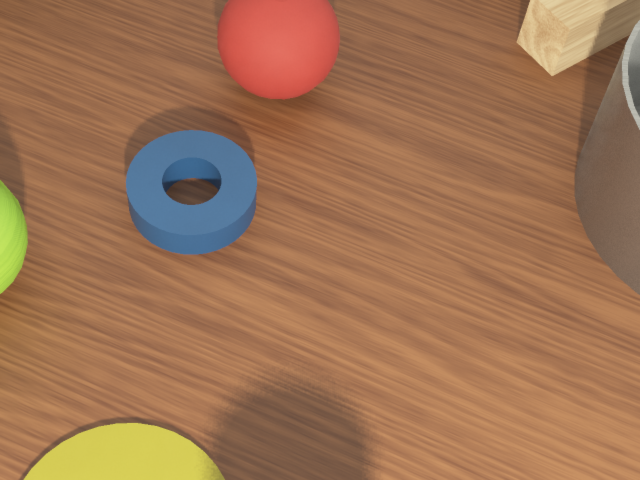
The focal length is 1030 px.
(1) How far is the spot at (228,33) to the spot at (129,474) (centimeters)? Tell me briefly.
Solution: Around 24.8 cm, point to point.
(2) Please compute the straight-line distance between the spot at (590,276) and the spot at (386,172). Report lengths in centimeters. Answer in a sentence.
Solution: I get 12.8 cm.
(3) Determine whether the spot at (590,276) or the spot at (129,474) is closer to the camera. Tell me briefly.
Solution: Closer: the spot at (129,474)
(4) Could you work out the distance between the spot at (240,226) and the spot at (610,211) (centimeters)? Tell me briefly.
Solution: Close to 19.7 cm.
